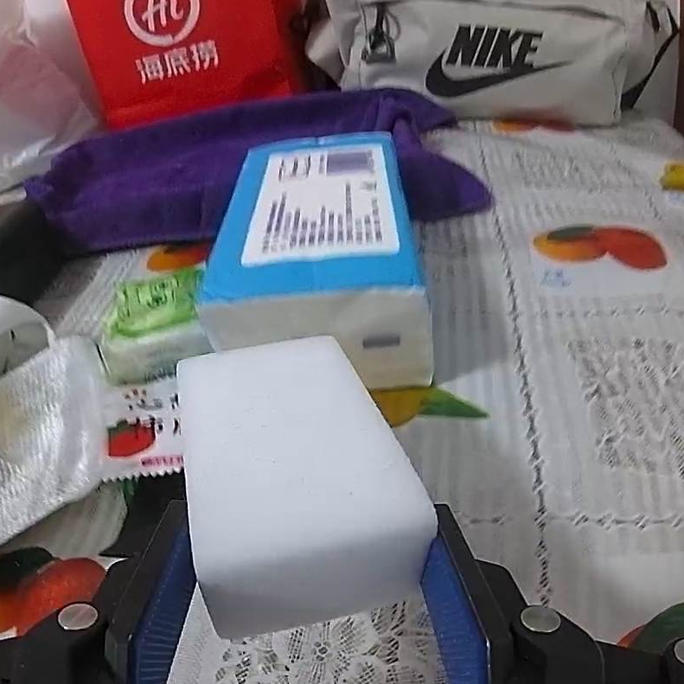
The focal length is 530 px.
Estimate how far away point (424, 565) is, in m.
0.10
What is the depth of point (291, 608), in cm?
10.4
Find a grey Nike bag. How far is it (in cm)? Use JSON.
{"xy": [488, 35], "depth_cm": 39.5}
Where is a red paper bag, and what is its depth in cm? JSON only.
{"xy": [185, 4], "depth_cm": 42.8}
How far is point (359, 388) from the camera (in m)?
0.13
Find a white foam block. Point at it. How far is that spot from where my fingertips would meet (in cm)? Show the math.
Where the fingertips would meet: at (314, 526), depth ~ 12.9 cm
White foam block: at (310, 511), depth ~ 10.4 cm
Ahead = object depth - fingertip depth = 10.4 - 12.9 = -2.5 cm
Right of the fingertips ~ -0.1 cm
Down from the fingertips ~ -1.0 cm
Distance = sqrt(ahead**2 + right**2 + down**2) = sqrt((-2.5)**2 + (-0.1)**2 + (-1.0)**2) = 2.7 cm
